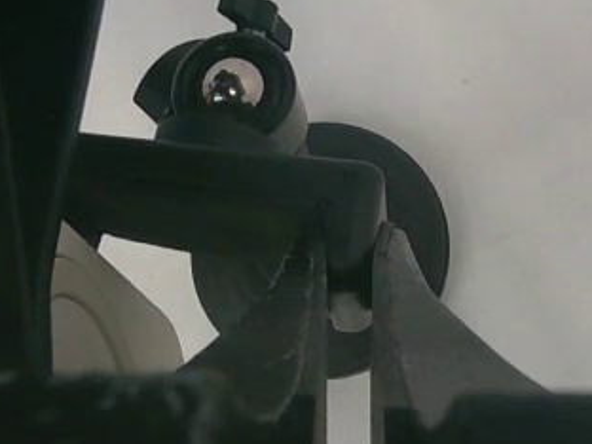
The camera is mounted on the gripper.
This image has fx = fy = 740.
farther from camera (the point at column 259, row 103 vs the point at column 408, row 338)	the point at column 259, row 103
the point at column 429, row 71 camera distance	0.346 m
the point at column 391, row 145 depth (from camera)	0.332 m
